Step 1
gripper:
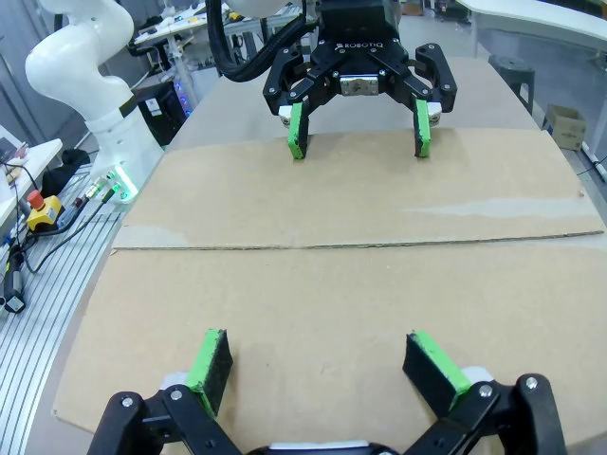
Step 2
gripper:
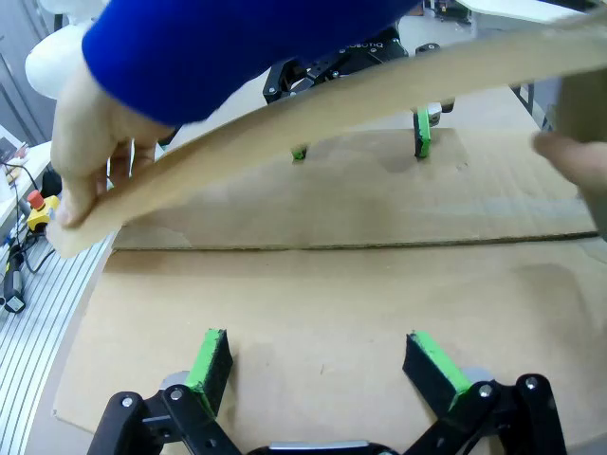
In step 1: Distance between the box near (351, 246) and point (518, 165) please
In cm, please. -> 15.1 cm
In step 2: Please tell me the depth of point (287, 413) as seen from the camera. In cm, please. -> 22.8 cm
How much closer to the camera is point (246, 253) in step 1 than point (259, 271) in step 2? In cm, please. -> 11.5 cm
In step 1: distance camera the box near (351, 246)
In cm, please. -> 19.5 cm
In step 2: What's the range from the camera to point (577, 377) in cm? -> 19.7 cm
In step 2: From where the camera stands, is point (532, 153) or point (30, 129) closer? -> point (532, 153)
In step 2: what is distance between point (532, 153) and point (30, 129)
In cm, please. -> 329.8 cm
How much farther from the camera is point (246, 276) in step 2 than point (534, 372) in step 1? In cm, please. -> 20.0 cm
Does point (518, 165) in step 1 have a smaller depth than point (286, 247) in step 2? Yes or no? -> yes
